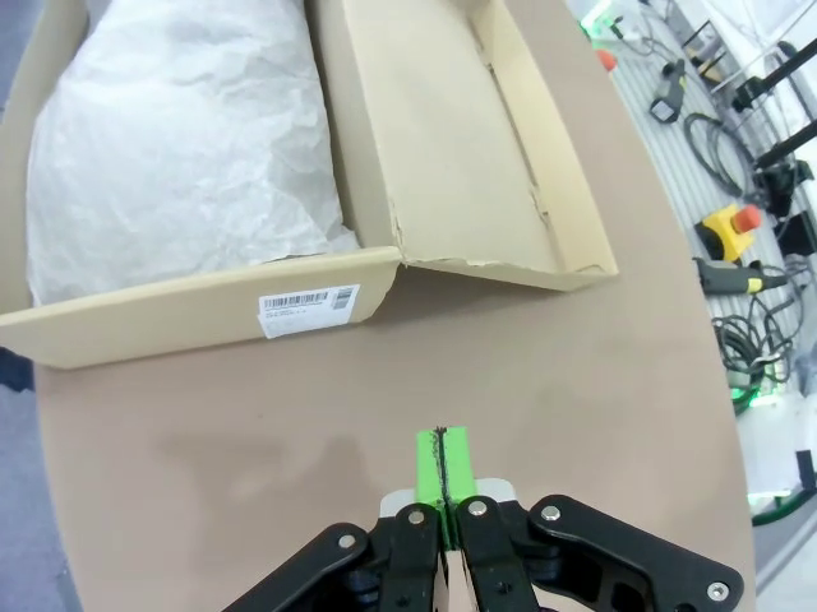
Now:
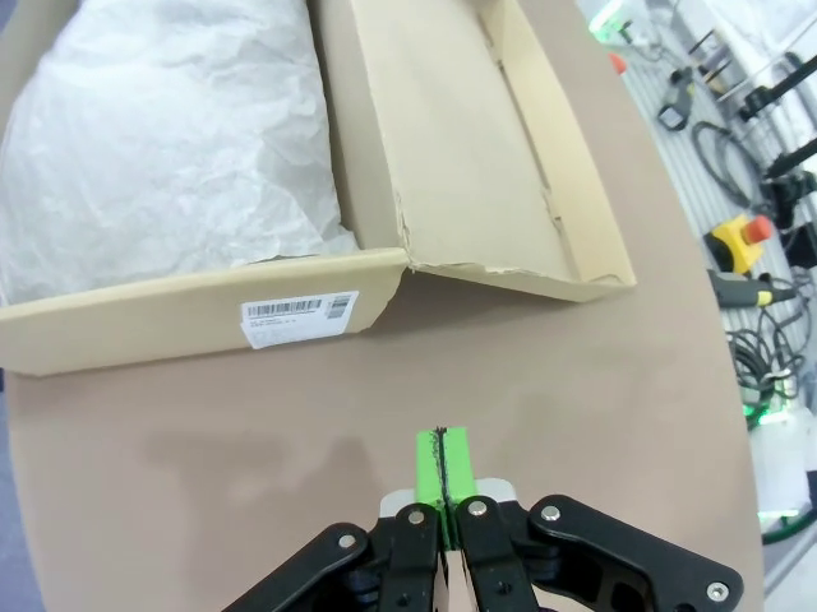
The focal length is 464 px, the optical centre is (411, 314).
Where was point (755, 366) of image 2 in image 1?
[745, 351]
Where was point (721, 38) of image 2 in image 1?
[716, 29]
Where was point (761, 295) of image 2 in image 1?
[751, 282]
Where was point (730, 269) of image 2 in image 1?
[721, 257]
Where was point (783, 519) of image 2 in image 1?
[777, 500]
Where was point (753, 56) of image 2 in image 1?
[746, 47]
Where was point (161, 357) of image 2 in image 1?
[182, 348]
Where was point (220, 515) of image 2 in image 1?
[237, 491]
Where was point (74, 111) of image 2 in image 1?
[97, 127]
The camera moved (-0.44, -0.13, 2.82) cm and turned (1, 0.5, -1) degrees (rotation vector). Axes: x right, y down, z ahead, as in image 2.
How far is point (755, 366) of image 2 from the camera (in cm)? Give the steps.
In image 1: (745, 351)
Lens distortion: too large to triangulate
Depth ≈ 52.5 cm
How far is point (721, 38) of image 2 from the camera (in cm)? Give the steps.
In image 1: (716, 29)
Lens distortion: too large to triangulate
Depth ≈ 77.0 cm
